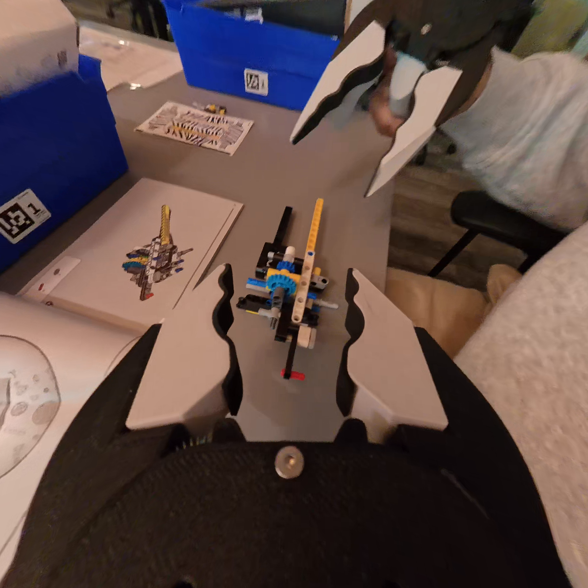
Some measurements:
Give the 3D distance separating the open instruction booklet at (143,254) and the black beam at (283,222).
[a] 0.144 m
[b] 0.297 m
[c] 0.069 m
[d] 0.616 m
a
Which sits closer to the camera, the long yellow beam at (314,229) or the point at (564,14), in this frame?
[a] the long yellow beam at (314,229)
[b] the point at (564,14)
a
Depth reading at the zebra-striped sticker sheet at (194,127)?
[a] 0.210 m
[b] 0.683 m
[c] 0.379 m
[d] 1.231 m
c
